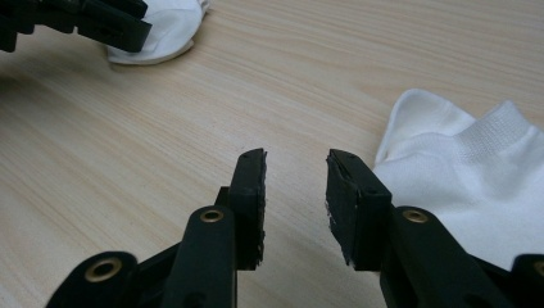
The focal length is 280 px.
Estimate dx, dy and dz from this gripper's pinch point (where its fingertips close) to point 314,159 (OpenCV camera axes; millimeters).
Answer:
(16, -3, 44)

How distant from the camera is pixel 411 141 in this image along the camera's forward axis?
0.446ft

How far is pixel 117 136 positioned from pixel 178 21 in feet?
0.34

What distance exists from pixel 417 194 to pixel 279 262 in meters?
0.07

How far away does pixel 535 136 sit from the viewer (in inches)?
4.72

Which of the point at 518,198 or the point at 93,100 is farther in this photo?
the point at 93,100

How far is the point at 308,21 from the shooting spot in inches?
9.06

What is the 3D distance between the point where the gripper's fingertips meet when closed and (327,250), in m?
0.05

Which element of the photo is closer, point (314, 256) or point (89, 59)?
point (314, 256)

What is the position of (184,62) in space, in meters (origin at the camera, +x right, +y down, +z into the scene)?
(-0.066, -0.069, 0.211)

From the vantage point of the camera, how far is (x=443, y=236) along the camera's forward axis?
62mm

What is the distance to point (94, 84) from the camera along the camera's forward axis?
0.672 ft

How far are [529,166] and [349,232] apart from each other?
0.10 metres

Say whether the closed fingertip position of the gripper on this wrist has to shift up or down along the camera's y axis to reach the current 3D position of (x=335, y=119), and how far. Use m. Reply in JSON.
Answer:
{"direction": "up", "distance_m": 0.027}

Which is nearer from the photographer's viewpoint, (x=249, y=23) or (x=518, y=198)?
(x=518, y=198)

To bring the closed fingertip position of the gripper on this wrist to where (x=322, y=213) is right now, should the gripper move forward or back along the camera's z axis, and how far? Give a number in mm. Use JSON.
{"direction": "forward", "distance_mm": 27}

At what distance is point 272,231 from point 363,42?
0.519 feet

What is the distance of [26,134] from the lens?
0.599 ft

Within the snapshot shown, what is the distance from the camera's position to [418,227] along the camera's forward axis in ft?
0.21

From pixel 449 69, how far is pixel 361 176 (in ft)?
0.52

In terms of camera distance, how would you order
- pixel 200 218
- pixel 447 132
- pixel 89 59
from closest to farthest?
pixel 200 218, pixel 447 132, pixel 89 59

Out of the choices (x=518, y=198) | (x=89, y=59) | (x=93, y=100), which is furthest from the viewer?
(x=89, y=59)

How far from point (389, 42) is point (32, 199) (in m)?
0.25

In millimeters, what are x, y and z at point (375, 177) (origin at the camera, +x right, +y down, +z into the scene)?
(30, 7, 80)

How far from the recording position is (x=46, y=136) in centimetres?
18.0

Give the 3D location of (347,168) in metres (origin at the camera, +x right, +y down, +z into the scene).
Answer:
(0.023, 0.005, 0.085)

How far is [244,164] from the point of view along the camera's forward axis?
0.09 meters
